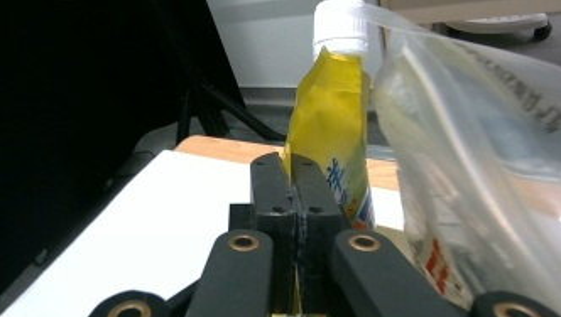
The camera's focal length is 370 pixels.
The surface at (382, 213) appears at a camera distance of 0.388 m.
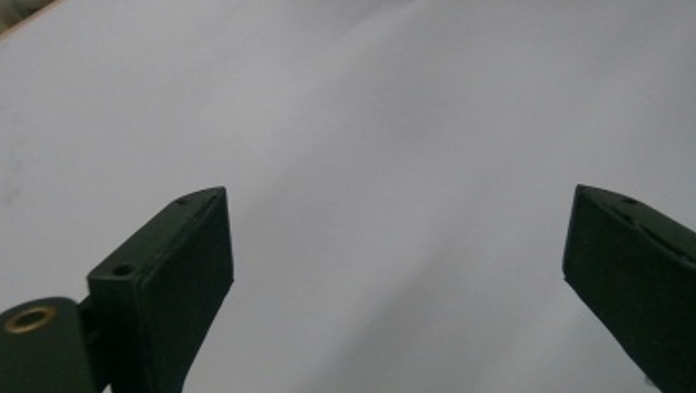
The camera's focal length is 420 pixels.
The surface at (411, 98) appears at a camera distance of 0.208 m.
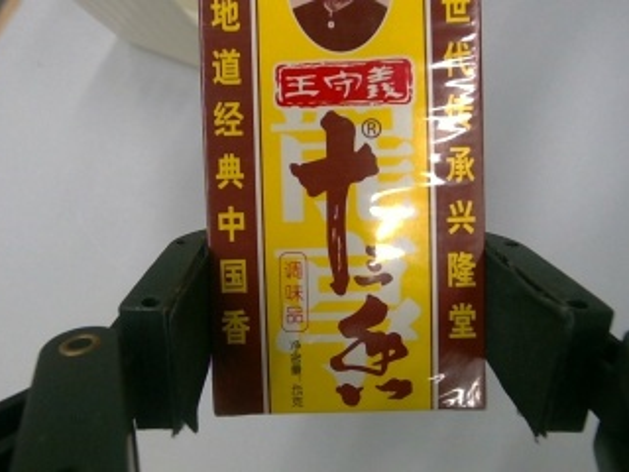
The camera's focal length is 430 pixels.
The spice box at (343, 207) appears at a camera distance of 0.080 m.
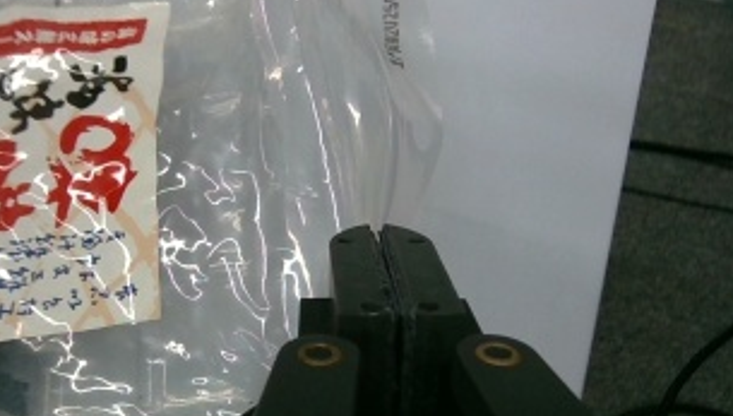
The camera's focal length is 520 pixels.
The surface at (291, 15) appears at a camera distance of 0.174 m.
